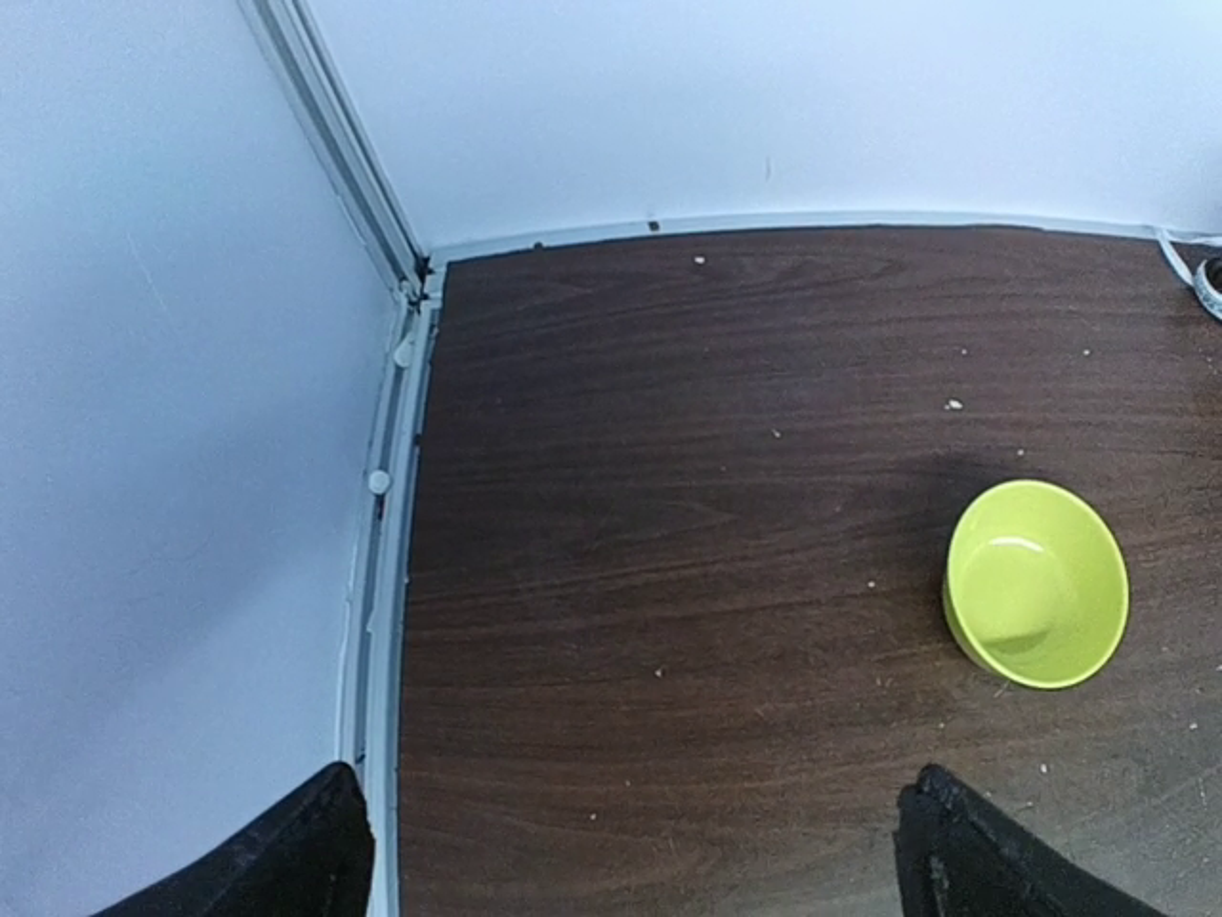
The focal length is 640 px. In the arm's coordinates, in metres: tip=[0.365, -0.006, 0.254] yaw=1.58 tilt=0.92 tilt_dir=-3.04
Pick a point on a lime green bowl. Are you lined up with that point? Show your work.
Lime green bowl: pixel (1037, 581)
Spot straight below the gripper: (687, 799)
Gap right in the picture: about 0.209 m
Gap up in the picture: about 0.102 m
Picture right, in the arm's axes = (cos(yaw), sin(yaw)) = (cos(1.58), sin(1.58)) = (-0.009, 1.000)
Picture up, in the arm's axes = (-sin(yaw), cos(yaw)) = (-1.000, -0.009)
Move = gap right * picture right + gap up * picture up = 0.209 * (-0.009, 1.000) + 0.102 * (-1.000, -0.009) = (-0.104, 0.208) m
New position = tip + move = (0.365, -0.006) + (-0.104, 0.208) = (0.261, 0.202) m
Distance to move = sqrt((-0.104)^2 + 0.208^2) = 0.233 m
Lined up (within 0.02 m)? 0.233 >= 0.02, so no
